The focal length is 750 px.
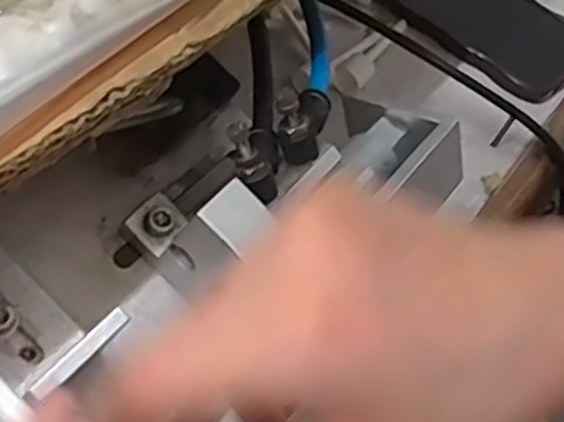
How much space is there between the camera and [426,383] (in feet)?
0.562

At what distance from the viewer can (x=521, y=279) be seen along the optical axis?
7.63 inches

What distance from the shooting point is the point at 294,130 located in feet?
0.937

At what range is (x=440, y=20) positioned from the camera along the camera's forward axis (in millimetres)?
482

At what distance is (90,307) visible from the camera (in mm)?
302

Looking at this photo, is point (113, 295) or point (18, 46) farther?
point (113, 295)

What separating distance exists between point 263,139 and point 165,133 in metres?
0.047

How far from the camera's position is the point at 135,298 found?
31.2 centimetres

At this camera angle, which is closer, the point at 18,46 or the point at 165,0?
the point at 18,46

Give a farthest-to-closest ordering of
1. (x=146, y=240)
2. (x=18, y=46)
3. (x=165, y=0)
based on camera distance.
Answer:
(x=146, y=240)
(x=165, y=0)
(x=18, y=46)

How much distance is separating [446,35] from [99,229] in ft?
0.895

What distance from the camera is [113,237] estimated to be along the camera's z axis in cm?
31.6

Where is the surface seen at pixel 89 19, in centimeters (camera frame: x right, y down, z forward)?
(-5.8, -5.8, 23.0)

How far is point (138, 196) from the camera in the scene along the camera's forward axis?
12.90 inches

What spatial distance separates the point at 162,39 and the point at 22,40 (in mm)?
48

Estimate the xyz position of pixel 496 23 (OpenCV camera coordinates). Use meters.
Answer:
(0.143, -0.125, 0.486)

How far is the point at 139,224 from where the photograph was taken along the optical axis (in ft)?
1.012

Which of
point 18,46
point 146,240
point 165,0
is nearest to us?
point 18,46

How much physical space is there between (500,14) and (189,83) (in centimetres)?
26.8

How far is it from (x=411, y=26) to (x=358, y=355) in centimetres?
36.4

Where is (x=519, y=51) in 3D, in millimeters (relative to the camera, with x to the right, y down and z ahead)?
(152, -102, 466)

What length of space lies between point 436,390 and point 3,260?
0.186 metres
